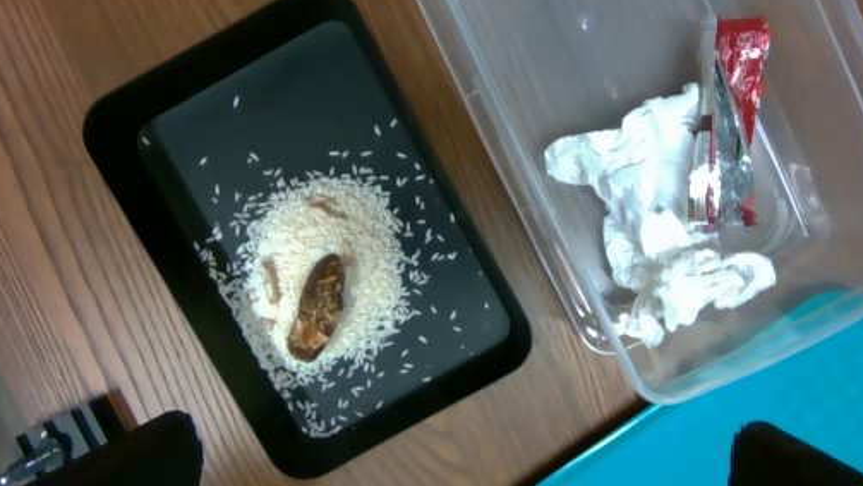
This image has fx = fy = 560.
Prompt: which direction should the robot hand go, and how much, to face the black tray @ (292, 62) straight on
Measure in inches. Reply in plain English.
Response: The horizontal and vertical correction to target the black tray is 4.6 inches left and 0.8 inches up.

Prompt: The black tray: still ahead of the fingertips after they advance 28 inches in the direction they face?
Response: No

